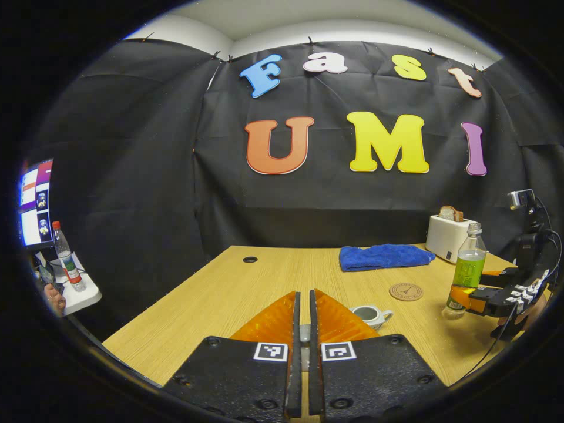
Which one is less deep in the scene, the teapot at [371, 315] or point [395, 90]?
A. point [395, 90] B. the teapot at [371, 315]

B. the teapot at [371, 315]

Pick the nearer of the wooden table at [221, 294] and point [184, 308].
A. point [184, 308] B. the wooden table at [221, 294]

A. point [184, 308]

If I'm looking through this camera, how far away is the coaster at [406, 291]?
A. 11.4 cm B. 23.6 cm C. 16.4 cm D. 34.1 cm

D. 34.1 cm

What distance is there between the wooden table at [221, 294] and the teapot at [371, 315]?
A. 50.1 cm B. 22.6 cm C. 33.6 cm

C. 33.6 cm

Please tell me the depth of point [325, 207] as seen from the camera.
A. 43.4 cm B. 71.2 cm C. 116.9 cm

B. 71.2 cm

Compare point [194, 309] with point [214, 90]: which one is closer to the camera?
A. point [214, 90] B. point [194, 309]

B. point [194, 309]

